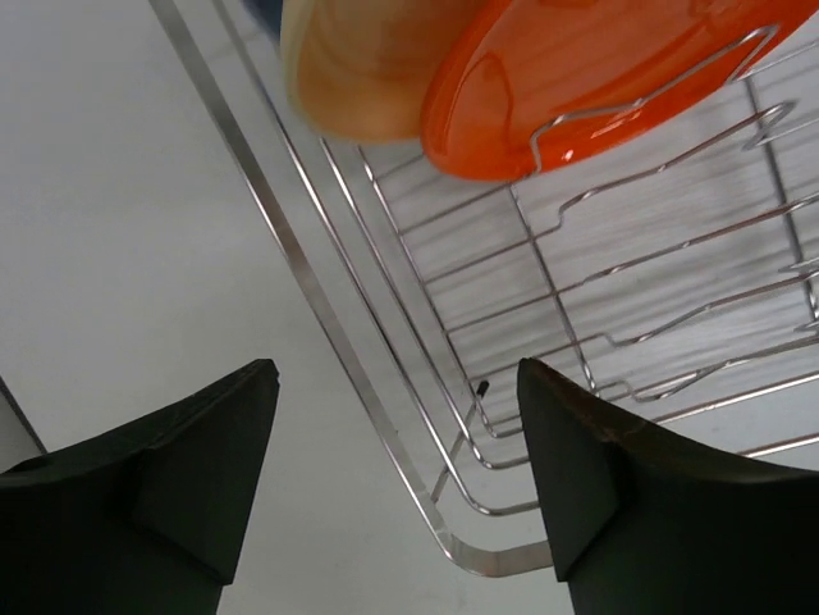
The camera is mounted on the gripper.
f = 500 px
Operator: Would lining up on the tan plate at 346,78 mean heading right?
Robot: no
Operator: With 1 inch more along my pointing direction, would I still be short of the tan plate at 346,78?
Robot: yes
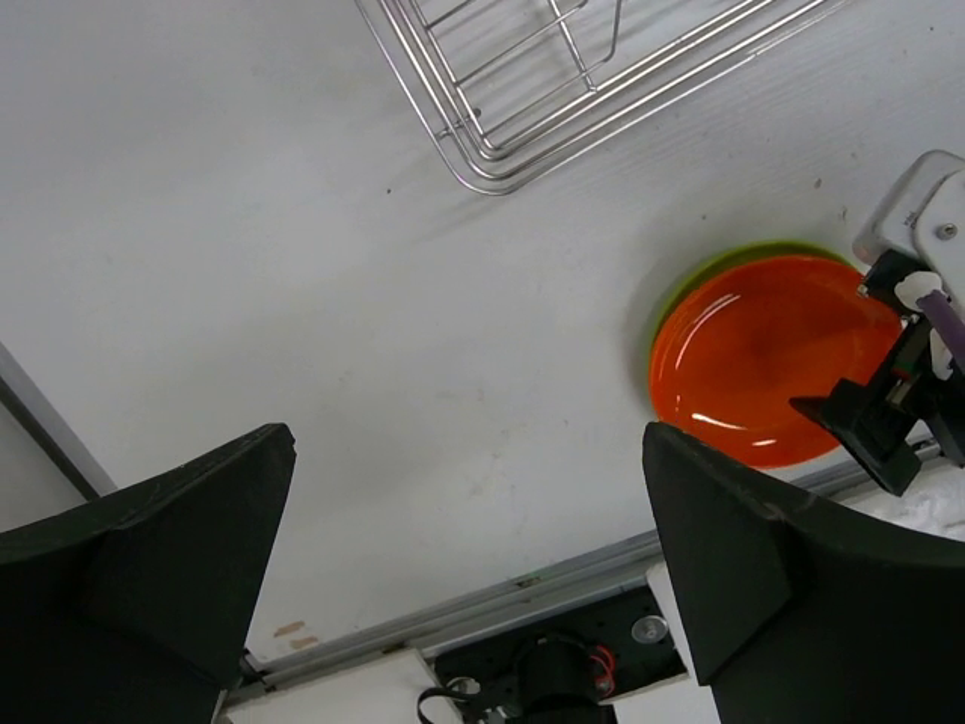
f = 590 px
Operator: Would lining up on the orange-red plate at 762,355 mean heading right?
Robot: yes
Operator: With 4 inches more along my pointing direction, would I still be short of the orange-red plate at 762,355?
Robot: yes
